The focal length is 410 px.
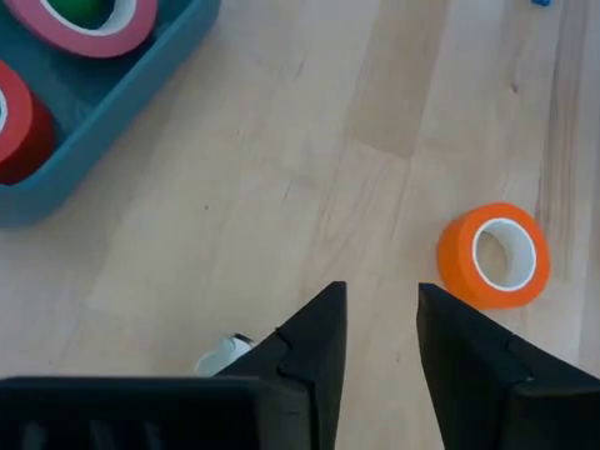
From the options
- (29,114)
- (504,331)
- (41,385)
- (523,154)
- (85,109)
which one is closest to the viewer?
(41,385)

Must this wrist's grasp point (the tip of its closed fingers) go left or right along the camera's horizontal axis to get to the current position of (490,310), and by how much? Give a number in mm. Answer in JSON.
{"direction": "right", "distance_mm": 95}

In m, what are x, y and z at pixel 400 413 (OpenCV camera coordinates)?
(0.055, 0.103, 0.215)

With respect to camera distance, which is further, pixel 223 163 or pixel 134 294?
pixel 223 163

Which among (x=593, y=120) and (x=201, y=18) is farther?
(x=593, y=120)

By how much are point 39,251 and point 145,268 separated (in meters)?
0.048

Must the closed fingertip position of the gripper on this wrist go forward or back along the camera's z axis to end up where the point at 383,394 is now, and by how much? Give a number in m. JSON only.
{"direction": "forward", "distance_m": 0.108}

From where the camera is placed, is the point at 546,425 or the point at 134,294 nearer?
the point at 546,425

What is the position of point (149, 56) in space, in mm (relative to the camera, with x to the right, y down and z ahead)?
(-64, -72, 181)

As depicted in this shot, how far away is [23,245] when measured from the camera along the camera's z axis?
0.205 m

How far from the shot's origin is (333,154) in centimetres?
24.2

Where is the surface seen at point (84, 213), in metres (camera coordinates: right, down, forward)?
(-0.107, -0.006, 0.213)

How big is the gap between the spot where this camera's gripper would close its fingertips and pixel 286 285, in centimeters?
11.7

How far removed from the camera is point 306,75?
9.90 inches

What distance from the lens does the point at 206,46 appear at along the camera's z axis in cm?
24.5

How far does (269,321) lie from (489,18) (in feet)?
0.880

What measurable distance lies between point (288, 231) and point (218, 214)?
3.9 cm

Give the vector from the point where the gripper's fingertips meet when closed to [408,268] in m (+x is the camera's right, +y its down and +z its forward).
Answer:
(0.043, 0.005, 0.127)

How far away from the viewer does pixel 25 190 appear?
0.162 m

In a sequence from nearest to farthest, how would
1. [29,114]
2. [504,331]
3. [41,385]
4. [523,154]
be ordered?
[41,385] < [504,331] < [29,114] < [523,154]

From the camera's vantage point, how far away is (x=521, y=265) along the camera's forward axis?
0.229 meters

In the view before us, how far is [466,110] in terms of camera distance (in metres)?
0.266

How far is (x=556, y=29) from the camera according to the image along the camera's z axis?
299 mm

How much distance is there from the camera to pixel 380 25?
269 mm

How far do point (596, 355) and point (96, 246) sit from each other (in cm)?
30.5

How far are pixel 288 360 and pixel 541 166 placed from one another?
273 mm

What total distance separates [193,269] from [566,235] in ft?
0.793
